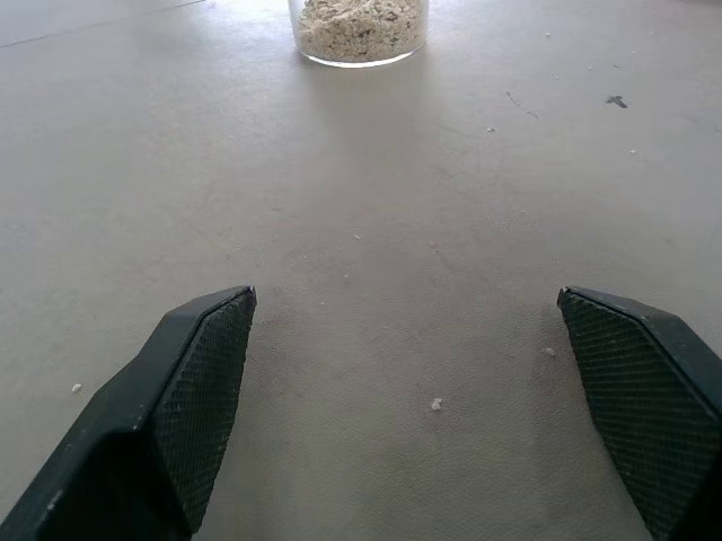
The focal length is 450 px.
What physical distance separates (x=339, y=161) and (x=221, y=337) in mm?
86

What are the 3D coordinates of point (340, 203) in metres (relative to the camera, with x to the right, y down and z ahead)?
(-0.009, -0.022, 0.134)

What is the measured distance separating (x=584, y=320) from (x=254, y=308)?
0.232 feet

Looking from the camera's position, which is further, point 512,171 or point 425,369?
point 512,171

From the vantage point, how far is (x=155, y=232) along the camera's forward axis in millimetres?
130

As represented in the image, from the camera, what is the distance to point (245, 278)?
0.12m

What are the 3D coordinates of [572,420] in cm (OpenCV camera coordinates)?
(4.0, 2.9, 9.0)

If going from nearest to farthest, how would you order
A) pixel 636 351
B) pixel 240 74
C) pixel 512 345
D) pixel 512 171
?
pixel 636 351 → pixel 512 345 → pixel 512 171 → pixel 240 74

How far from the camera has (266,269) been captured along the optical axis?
119 mm

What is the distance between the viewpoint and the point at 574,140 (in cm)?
14.9

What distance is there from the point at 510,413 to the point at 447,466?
0.057ft

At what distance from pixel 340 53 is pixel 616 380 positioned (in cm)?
17.1

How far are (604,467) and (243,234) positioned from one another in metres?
0.10

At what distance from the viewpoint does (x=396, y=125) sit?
162mm

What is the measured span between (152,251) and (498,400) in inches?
3.92

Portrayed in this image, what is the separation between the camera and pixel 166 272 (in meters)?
0.12

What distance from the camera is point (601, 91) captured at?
0.549ft

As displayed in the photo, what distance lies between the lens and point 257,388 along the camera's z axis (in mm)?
97

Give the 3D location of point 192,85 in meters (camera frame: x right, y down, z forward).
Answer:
(-0.078, -0.084, 0.192)

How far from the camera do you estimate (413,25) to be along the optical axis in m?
0.19

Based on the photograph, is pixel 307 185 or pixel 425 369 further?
pixel 307 185

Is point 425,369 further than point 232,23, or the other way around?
point 232,23

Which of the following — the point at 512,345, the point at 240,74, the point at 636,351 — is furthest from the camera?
the point at 240,74
